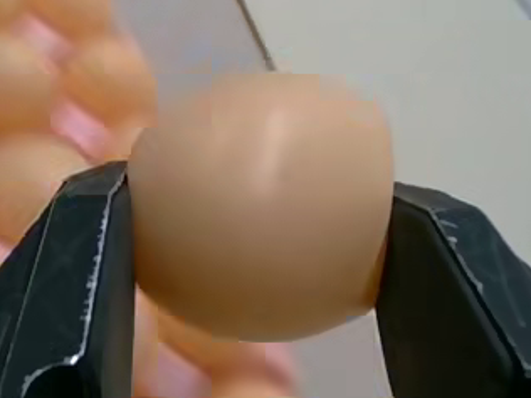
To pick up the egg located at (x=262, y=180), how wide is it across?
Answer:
around 34 millimetres
